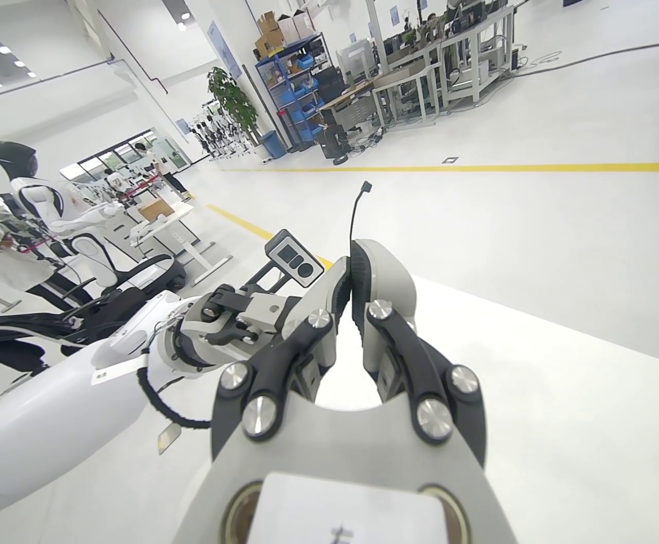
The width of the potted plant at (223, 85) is 1.7 ft.
